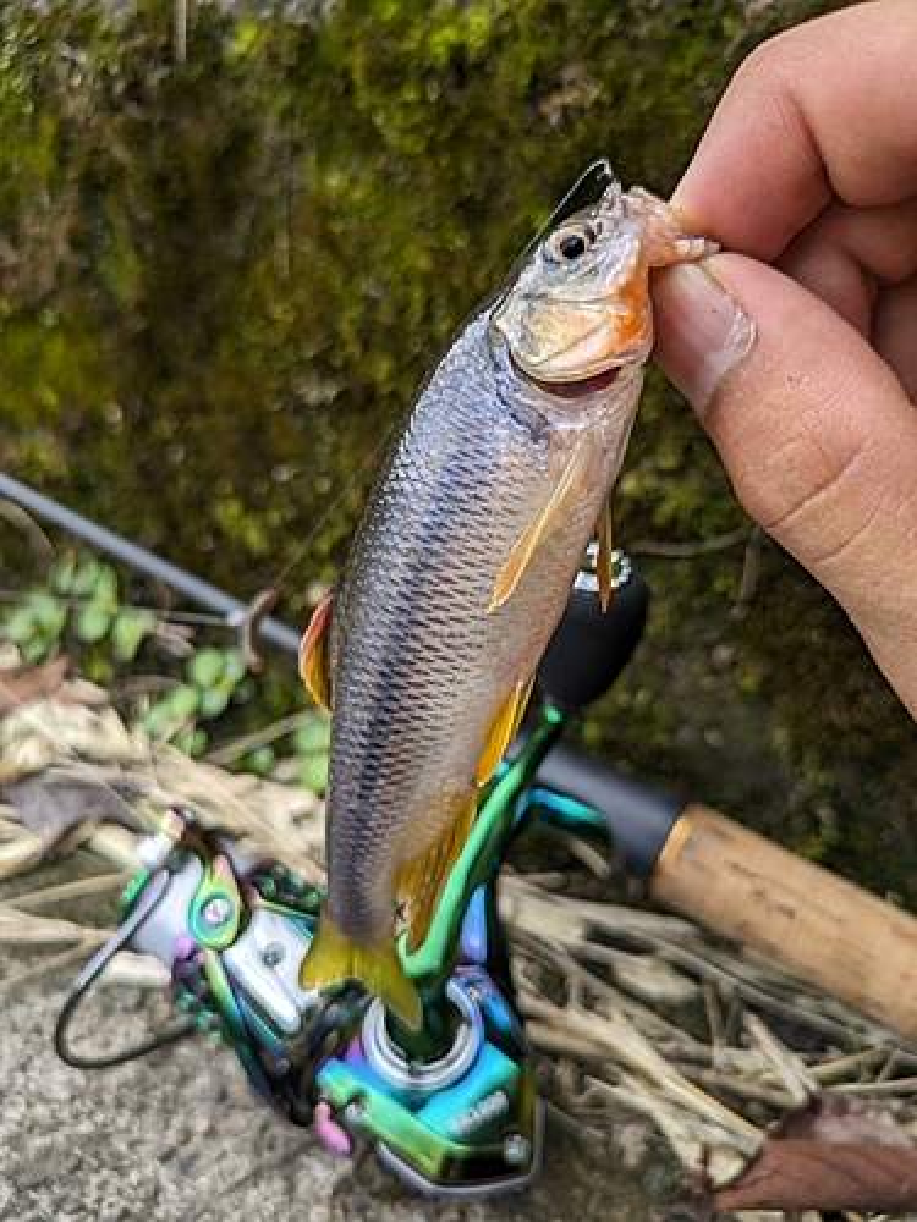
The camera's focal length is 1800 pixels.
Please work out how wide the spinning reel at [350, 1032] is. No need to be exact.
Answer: Around 3 inches
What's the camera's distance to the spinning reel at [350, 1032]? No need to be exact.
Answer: Around 13 inches
